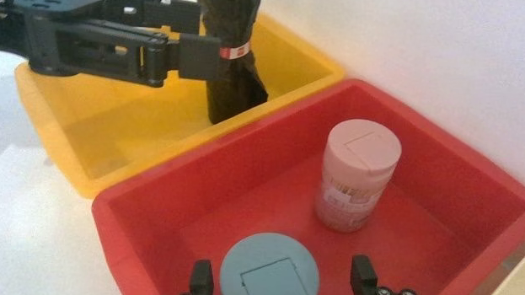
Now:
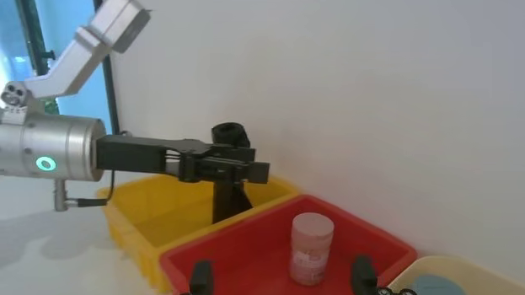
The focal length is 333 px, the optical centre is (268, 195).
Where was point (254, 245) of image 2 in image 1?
[265, 162]
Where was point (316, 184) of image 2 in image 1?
[376, 60]
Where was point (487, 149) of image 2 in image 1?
out of view
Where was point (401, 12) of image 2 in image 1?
out of view
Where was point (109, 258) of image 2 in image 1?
[58, 168]
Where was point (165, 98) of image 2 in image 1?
out of view
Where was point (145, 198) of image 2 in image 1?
hidden
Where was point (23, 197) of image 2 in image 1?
out of view
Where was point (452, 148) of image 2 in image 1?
out of view
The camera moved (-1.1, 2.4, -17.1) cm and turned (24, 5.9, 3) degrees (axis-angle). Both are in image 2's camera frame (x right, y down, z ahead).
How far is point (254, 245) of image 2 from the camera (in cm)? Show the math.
Same point in image 1: (265, 162)
Lens distortion: small
Without the rotation = (265, 162) rotated by (-24, -5.9, -3) degrees = (231, 307)
Shift in y = 307 − 245 = 62 px
Pixels from centre = 307 − 195 = 112 px
Depth = (focal length × move down − pixels from centre × move ahead) / shift = (333 × 2.4 − 112 × (-17.1)) / 62 = (799.2 − (-1915.2)) / 62 = 2714.4 / 62 = 43.8 cm
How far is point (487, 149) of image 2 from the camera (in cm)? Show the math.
Same point in image 1: out of view, so can't triangulate
Depth ≈ 32.2 cm
